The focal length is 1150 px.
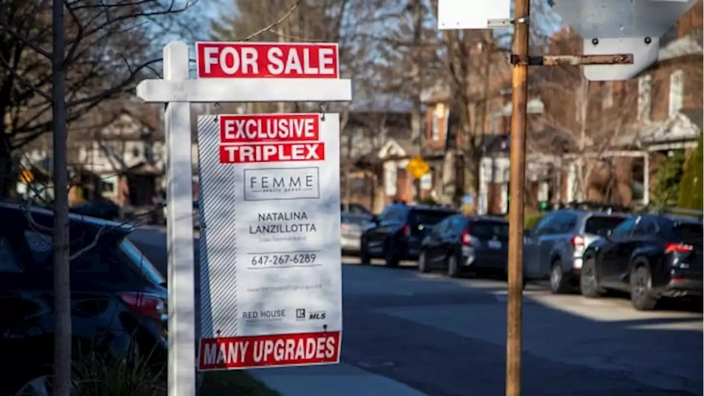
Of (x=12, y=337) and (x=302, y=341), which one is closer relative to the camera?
(x=302, y=341)

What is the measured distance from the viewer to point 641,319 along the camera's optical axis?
695 inches

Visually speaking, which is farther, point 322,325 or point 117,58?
point 117,58

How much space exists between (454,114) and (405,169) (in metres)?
10.7

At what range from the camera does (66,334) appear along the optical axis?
652 cm

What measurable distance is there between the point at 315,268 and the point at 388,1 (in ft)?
109

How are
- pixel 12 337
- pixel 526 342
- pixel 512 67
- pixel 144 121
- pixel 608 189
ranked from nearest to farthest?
1. pixel 512 67
2. pixel 12 337
3. pixel 526 342
4. pixel 144 121
5. pixel 608 189

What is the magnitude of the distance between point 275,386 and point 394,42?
1163 inches

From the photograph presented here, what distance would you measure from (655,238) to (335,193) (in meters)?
13.3

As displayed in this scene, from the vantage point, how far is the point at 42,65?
67.1 feet

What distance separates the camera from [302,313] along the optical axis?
6.62m

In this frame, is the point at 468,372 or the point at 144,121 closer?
the point at 468,372

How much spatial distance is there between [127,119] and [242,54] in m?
54.9

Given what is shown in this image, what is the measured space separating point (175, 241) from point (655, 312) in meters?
13.7

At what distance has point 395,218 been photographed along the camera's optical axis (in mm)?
32719

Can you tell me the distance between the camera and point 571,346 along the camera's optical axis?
47.3ft

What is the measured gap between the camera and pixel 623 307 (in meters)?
19.6

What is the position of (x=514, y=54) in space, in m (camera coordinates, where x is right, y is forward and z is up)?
(0.86, 6.09, 0.76)

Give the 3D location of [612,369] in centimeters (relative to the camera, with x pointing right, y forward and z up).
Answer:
(285, 1259, -187)

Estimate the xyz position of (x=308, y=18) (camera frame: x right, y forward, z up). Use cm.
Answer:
(-152, 4066, 631)

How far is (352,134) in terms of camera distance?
60219mm

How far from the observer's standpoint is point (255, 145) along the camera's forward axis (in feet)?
21.1

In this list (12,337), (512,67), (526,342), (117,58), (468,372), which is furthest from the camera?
(117,58)
